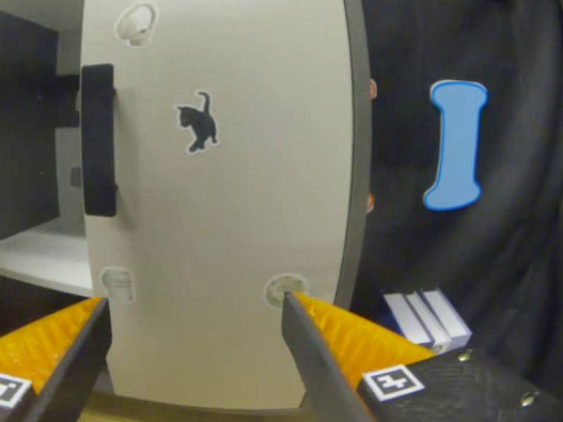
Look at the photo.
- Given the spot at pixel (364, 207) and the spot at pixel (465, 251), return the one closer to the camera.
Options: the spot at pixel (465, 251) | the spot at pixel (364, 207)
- the spot at pixel (364, 207)
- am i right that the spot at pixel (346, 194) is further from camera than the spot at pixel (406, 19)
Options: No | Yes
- No
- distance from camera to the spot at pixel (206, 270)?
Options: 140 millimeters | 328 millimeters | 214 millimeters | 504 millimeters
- 328 millimeters
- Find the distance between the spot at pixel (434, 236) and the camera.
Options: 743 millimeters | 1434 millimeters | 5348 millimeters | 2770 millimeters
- 743 millimeters
